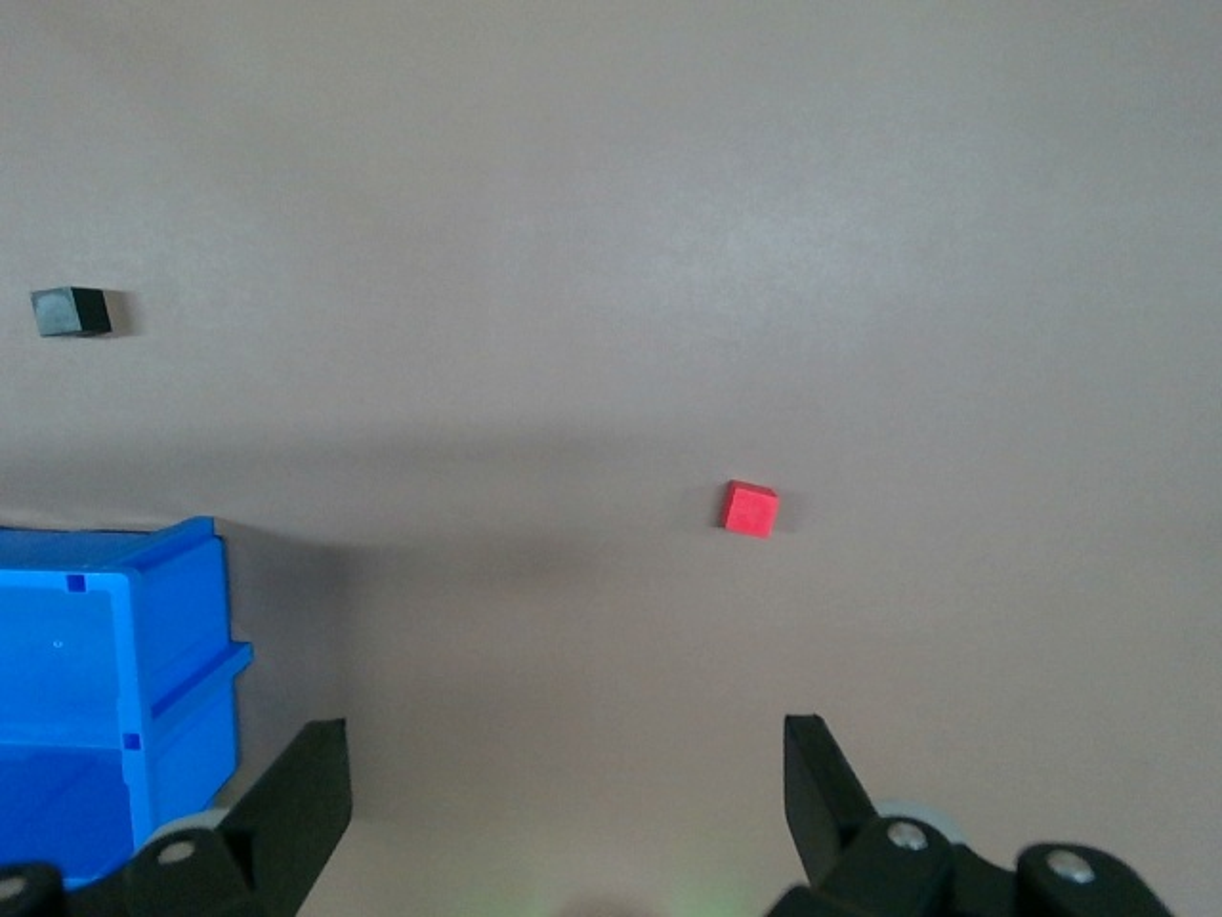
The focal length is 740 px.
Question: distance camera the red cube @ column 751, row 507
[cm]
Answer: Roughly 58.7 centimeters

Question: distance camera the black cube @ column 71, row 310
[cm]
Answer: Roughly 57.7 centimeters

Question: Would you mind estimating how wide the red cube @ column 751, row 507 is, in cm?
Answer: Roughly 4.3 centimeters

